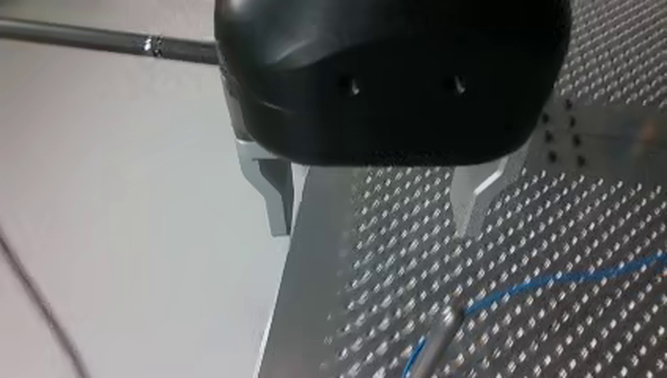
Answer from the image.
- point-to-point distance the spot at (482, 325)–the spot at (540, 122) (cm): 27.3
- the spot at (519, 178) or the spot at (482, 325) farther away: spot at (519, 178)
- the spot at (636, 265) camera distance (cm): 44.0
- the spot at (519, 178) → the spot at (417, 188) length (cm): 11.0
